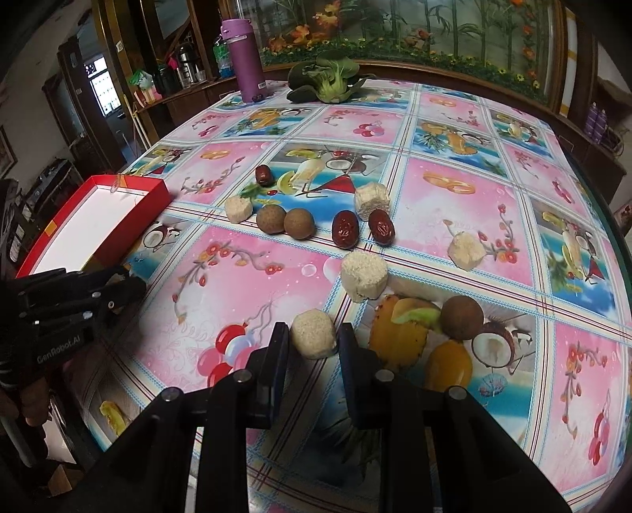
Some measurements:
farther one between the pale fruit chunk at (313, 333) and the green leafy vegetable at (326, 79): the green leafy vegetable
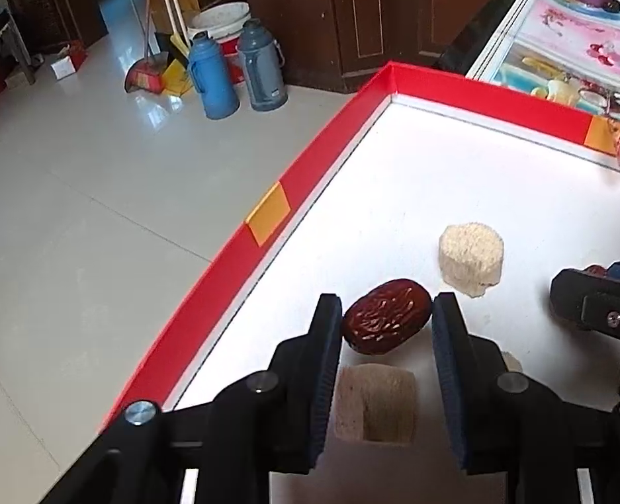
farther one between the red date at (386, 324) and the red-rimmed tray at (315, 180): the red-rimmed tray
